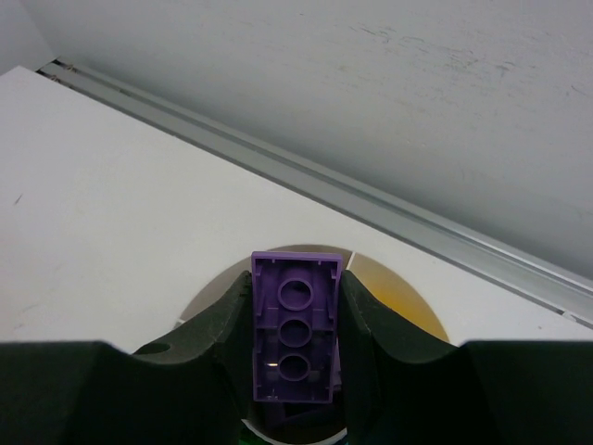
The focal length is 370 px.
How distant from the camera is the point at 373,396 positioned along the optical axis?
2.92 inches

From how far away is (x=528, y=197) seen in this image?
30.5cm

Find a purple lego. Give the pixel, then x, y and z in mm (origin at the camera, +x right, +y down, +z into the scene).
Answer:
[296,325], at (-2, 39, 141)

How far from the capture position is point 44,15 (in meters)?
0.536

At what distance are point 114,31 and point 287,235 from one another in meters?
0.370

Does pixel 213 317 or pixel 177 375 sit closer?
pixel 177 375

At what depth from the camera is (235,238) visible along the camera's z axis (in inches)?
13.02

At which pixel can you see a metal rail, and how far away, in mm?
(371, 199), 371 mm

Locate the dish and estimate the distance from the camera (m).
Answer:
(399, 288), 0.200 m

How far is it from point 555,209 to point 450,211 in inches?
3.47

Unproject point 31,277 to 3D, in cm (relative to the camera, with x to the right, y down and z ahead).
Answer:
(-24.0, 4.7, 32.0)

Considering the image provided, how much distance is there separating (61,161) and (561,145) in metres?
0.477

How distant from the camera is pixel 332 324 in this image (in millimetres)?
139

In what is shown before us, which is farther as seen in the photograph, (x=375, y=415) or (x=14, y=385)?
(x=375, y=415)

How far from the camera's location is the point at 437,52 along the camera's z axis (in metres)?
0.262

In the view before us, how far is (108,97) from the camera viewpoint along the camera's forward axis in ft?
1.608

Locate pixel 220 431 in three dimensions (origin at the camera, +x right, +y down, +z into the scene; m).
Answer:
(-0.017, 0.043, 0.075)

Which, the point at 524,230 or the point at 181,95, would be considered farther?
the point at 181,95

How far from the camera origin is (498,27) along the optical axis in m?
0.229

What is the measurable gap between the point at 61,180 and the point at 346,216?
0.305 metres
